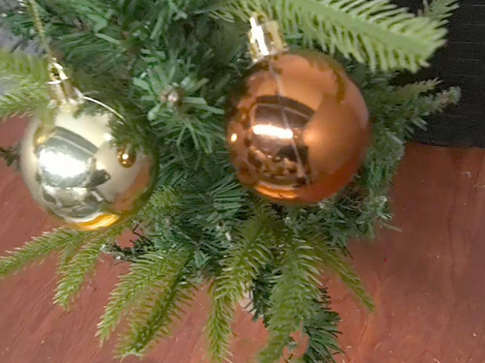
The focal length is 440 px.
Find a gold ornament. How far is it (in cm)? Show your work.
Pixel: (88, 177)
Edge pixels: (31, 120), (136, 207)
Size in pixels = sqrt((136 - 31)^2 + (207 - 120)^2) = 136 px
True size: about 5.3 cm
Distance from the camera = focal length * true size / size in pixels = 440 * 5.3 / 136 = 17.1 cm
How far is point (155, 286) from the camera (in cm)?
22.3
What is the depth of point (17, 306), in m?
0.53
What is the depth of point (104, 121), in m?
0.18
